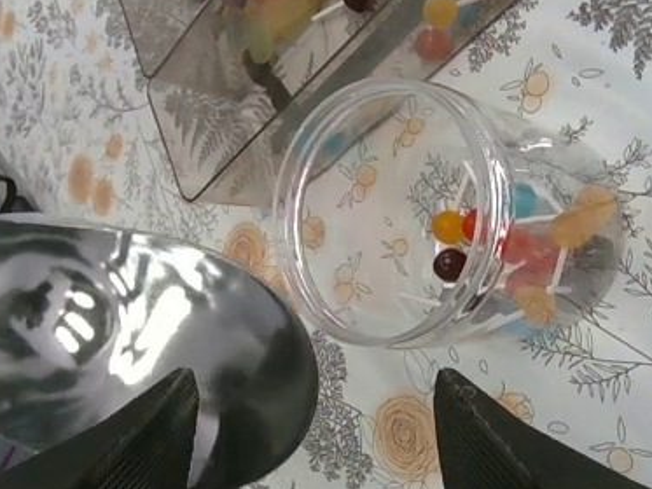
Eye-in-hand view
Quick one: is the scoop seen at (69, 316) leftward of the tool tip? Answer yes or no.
yes
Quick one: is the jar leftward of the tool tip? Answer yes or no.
no
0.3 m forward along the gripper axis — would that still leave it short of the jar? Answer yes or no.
no
